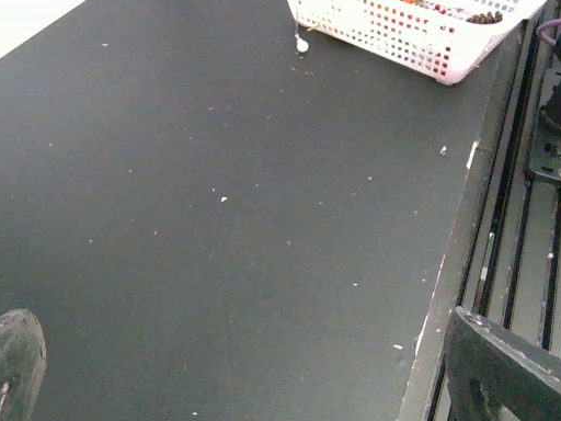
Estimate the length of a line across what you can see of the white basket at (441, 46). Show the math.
True span ≈ 29.6 cm
Edges: (290, 7), (513, 27)
Span in the image = √((513 − 290)² + (27 − 7)²) = 224 px
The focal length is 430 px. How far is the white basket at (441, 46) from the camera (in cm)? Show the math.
Distance = focal length × true span ÷ span in the image = 430 × 29.6 ÷ 224 = 56.8 cm
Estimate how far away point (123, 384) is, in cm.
34.6
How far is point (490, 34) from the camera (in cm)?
47.8
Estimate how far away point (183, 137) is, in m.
0.531
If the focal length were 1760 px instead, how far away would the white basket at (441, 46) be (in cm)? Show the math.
Distance = focal length × true span ÷ span in the image = 1760 × 29.6 ÷ 224 = 232.6 cm
